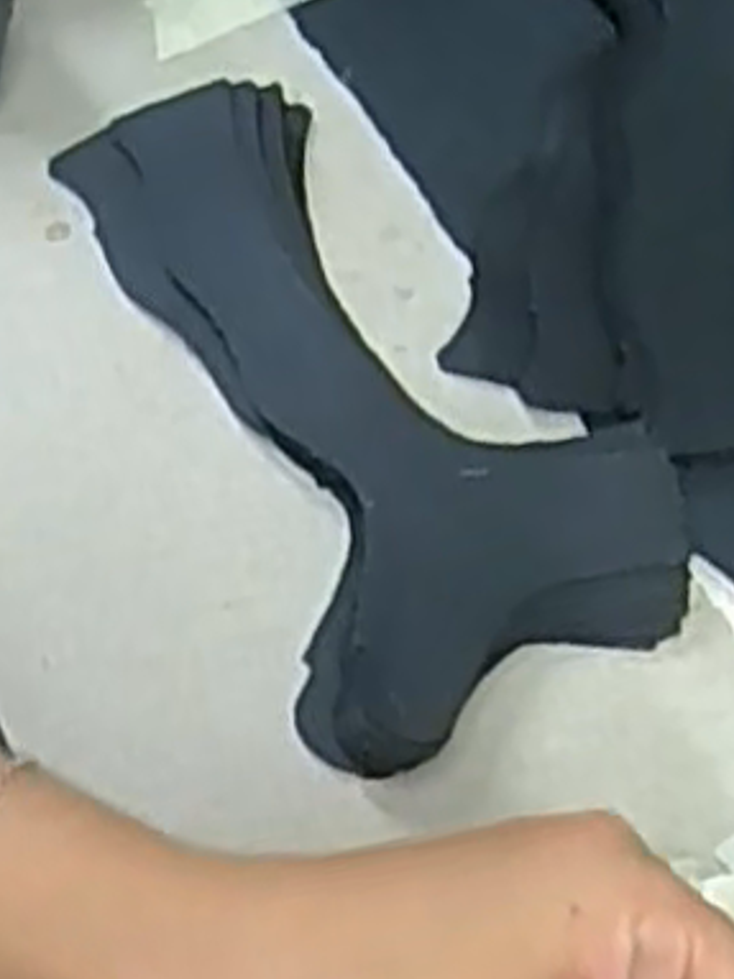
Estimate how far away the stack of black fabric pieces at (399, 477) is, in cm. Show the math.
Edges: (146, 105), (434, 756)
Physical size ≈ 18.8 cm
Size in the image = √((434 − 146)² + (756 − 105)²) = 712 px
Focal length ≈ 1610 px
Distance = focal length × physical size ÷ size in the image = 1610 × 18.8 ÷ 712 = 42.5 cm
